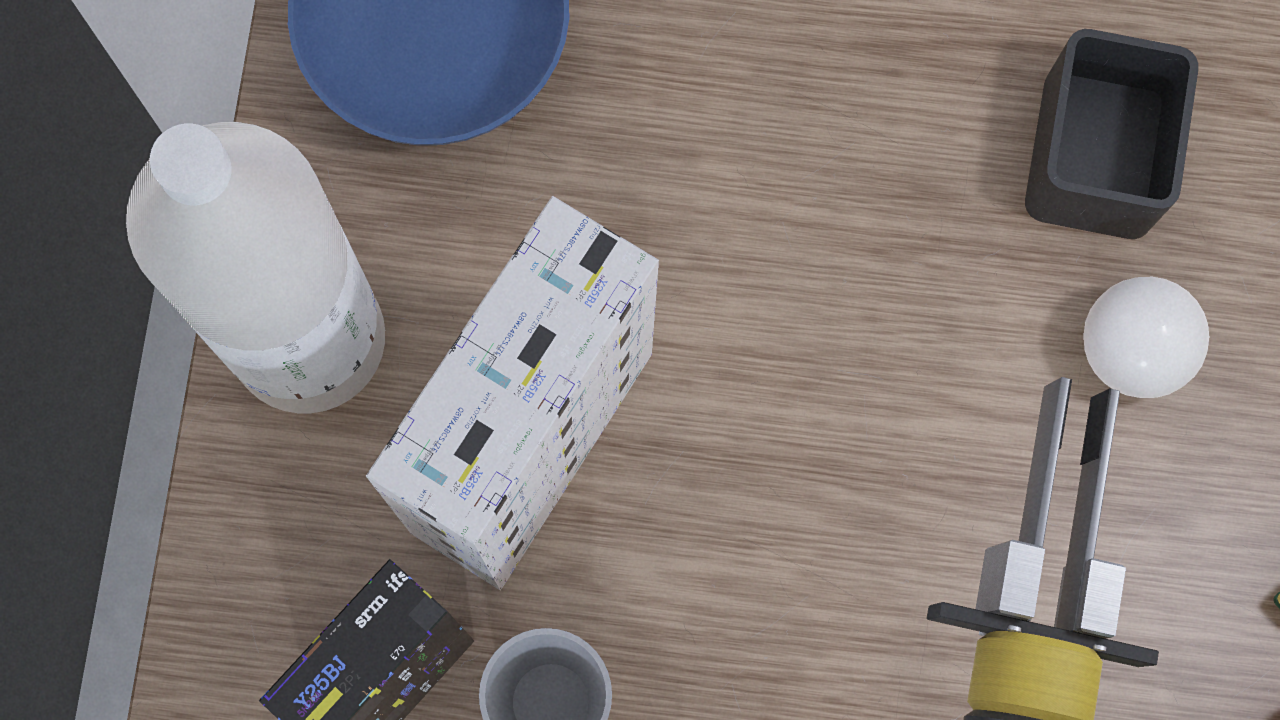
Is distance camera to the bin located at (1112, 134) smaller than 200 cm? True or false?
true
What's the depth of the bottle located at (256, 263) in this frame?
around 83.6 cm
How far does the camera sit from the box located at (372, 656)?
around 88.1 cm
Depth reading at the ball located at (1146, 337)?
around 102.6 cm
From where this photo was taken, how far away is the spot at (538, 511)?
around 101.3 cm
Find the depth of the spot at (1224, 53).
around 113.2 cm
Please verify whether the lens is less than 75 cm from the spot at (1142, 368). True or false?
false
